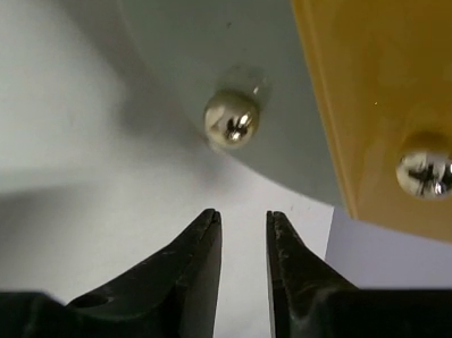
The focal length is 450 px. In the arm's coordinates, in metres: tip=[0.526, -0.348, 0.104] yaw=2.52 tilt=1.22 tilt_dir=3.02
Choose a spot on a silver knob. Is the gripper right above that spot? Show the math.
Silver knob: at (231, 113)
Going straight down, the gripper lands at: (58, 179)
Gap right in the image ≈ 0.031 m
Gap up in the image ≈ 0.026 m
Image right, in the arm's axes = (cos(yaw), sin(yaw)) = (cos(2.52), sin(2.52)) = (-0.813, 0.582)
Image up, in the arm's axes = (-sin(yaw), cos(yaw)) = (-0.582, -0.813)
Move = gap right × image right + gap up × image up = 0.031 × (-0.813, 0.582) + 0.026 × (-0.582, -0.813) = (-0.040, -0.003) m
New position = tip + move = (0.526, -0.348) + (-0.040, -0.003) = (0.486, -0.351) m
Length of the move = √((-0.040)² + (-0.003)²) = 0.040 m
Lined up (within 0.02 m)? 0.040 ≥ 0.02, so no
